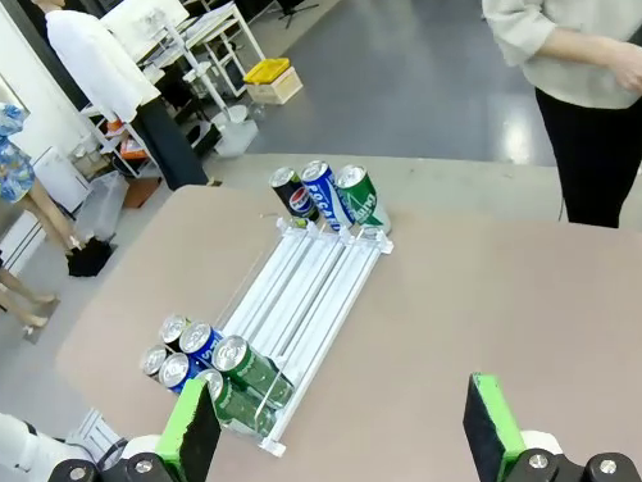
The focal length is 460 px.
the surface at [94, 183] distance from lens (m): 3.671
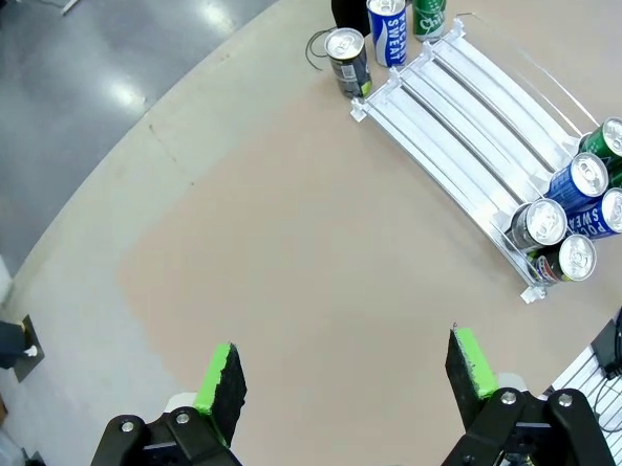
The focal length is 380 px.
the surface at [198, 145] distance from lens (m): 1.627
